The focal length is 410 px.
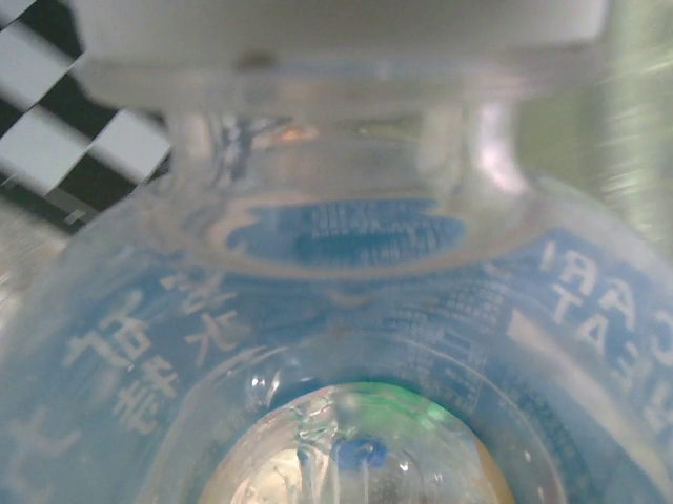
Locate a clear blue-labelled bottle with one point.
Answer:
(347, 347)

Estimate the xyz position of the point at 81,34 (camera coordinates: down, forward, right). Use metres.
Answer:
(-0.154, 0.286, -0.183)

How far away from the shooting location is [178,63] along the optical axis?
11.58 inches

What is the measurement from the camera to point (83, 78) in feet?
0.932

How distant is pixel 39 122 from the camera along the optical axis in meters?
0.269

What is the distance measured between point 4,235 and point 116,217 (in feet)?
0.273

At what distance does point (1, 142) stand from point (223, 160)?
13.7 centimetres

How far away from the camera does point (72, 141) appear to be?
277 millimetres

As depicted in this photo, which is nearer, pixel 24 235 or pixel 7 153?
pixel 7 153

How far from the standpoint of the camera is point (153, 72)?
0.295 meters

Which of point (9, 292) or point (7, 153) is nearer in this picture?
point (7, 153)

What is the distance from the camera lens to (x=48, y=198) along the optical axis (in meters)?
0.268

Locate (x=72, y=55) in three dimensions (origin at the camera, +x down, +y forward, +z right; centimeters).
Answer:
(-13.7, 28.2, -18.6)

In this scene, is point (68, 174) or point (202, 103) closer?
point (68, 174)

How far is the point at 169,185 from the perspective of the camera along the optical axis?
0.984ft

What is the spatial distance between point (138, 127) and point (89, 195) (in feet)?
0.198

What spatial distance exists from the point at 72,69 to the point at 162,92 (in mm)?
58

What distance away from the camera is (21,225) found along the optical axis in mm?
293
